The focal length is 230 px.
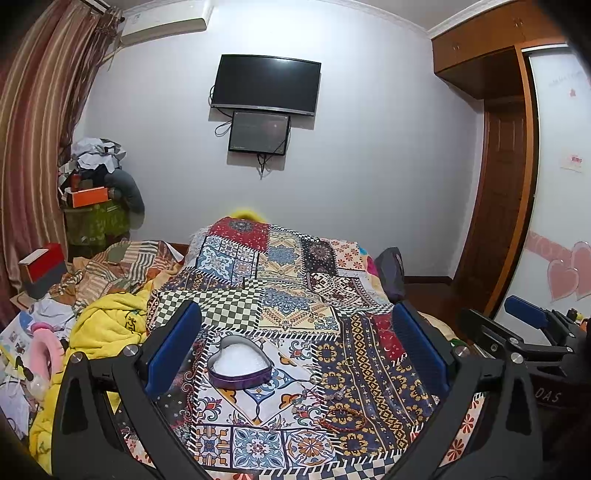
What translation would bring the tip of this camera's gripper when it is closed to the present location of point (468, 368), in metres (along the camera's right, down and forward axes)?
(0.060, 0.010, -0.079)

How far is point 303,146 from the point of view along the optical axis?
1.512 m

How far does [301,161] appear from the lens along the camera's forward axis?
154.9 centimetres

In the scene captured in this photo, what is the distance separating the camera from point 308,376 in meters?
0.336

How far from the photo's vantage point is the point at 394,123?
150.3 centimetres

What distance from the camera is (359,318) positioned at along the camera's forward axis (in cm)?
47.9

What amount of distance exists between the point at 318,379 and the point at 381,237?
1.643 m

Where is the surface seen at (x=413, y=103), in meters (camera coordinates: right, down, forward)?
(0.962, -1.112, 1.451)

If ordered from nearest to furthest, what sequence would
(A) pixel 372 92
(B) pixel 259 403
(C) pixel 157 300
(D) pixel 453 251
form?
(B) pixel 259 403 → (C) pixel 157 300 → (A) pixel 372 92 → (D) pixel 453 251

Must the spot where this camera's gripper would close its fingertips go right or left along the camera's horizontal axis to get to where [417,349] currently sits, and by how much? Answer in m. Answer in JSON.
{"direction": "right", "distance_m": 0.052}

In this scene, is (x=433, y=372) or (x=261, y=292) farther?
(x=261, y=292)

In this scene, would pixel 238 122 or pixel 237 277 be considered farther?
pixel 238 122

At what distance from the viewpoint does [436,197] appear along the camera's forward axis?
1.733 metres

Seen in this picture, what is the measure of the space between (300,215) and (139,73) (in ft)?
6.051

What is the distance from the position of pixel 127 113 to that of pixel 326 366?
2069 millimetres

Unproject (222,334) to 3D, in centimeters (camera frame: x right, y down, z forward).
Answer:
(-14.1, 18.2, 38.6)

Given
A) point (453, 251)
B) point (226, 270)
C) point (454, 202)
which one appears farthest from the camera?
point (453, 251)

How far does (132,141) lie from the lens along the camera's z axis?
1.322 metres

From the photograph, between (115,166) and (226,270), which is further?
(115,166)

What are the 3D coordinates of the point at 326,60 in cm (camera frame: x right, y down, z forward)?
(22.4, -132.2, 129.9)

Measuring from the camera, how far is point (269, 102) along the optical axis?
52.21 inches

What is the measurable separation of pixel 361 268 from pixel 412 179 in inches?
46.38

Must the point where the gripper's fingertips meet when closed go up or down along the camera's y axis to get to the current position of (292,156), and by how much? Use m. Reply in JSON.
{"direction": "up", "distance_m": 0.607}

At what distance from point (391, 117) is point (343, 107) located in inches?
15.86

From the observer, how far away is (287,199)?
163.1cm

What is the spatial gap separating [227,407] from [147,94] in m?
1.980

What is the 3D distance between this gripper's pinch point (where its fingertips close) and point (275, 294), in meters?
0.421
